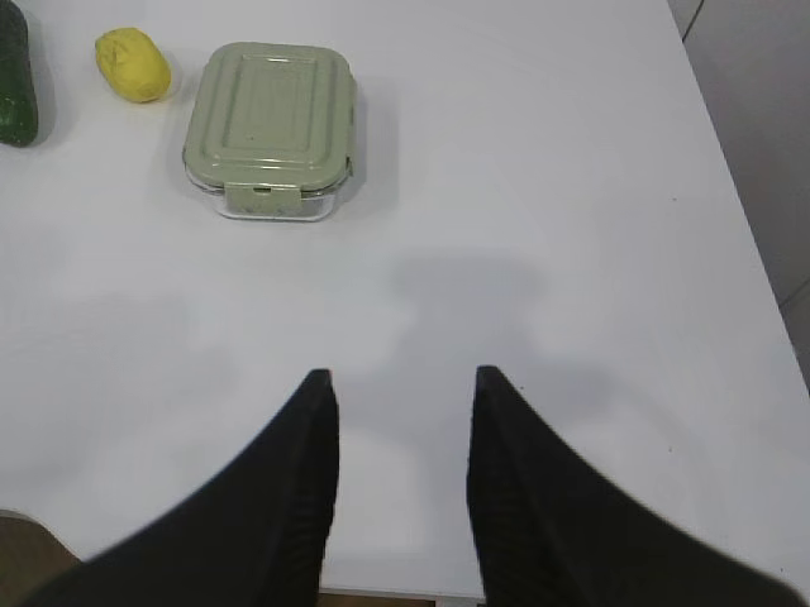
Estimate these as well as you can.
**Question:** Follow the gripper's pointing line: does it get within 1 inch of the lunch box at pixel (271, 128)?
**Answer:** no

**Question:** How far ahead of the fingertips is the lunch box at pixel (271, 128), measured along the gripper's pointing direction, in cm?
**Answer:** ~31.1 centimeters

